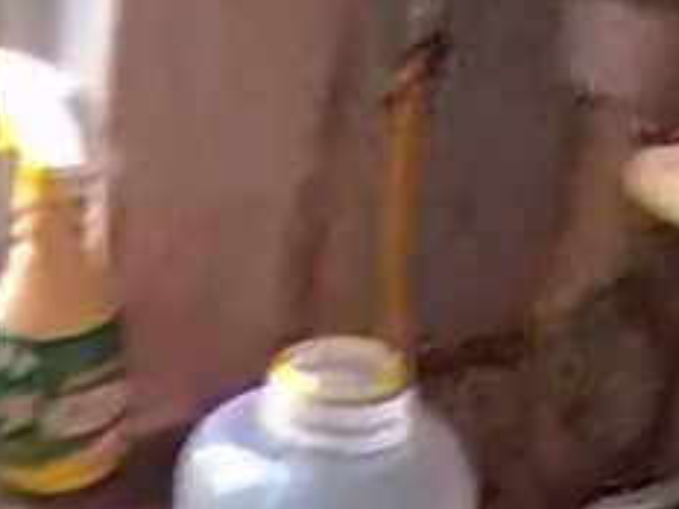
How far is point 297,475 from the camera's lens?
709mm

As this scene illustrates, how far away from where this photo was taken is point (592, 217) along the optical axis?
2.721 ft

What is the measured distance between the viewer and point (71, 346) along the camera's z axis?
811 millimetres

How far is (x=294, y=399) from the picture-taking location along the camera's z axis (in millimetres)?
707

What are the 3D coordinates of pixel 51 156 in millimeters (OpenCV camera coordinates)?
(-132, -45, 793)

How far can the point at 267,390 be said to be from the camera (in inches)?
28.07

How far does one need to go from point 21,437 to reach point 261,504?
14.5 centimetres

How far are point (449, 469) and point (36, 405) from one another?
0.218m

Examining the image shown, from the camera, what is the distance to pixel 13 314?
819 millimetres

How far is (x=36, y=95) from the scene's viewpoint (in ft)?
2.533

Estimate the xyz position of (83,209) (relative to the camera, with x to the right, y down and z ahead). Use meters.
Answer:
(-0.123, -0.022, 0.829)

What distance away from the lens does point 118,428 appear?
0.835m

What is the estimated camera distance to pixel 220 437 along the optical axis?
0.727 metres

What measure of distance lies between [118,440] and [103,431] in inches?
0.47

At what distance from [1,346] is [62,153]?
9.4 centimetres

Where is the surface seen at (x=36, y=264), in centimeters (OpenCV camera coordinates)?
(-14.4, 0.5, 82.2)

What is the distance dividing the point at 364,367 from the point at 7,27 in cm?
27.8
